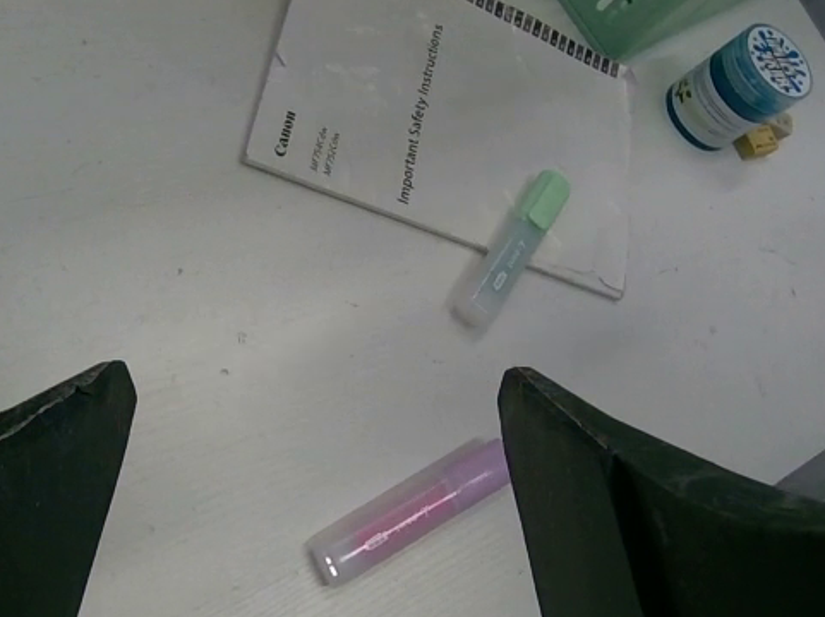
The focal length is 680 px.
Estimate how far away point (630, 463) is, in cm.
8.8
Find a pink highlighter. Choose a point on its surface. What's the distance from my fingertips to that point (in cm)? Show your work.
Where the fingertips would meet: at (312, 380), depth: about 14.9 cm
Pink highlighter: at (414, 511), depth: about 32.8 cm
Forward = object depth - fingertip depth = 32.8 - 14.9 = 17.9 cm
Right of the fingertips: about 4.3 cm
Down from the fingertips: about 8.4 cm
Distance = sqrt(forward^2 + right^2 + down^2) = sqrt(17.9^2 + 4.3^2 + 8.4^2) = 20.2 cm
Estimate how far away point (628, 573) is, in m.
0.083
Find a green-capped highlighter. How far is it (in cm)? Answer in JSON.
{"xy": [510, 242], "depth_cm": 39.8}
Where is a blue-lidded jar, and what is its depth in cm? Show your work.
Position in the image: (736, 84)
Edge pixels: (711, 55), (763, 122)
Span in pixels = sqrt((763 - 711)^2 + (122 - 55)^2) = 85 px
Real span: about 6.0 cm
Depth = focal length * real span / span in pixels = 680 * 6.0 / 85 = 48.0 cm
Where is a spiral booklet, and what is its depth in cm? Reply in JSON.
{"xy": [436, 110], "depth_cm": 42.3}
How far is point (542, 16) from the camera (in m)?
0.502
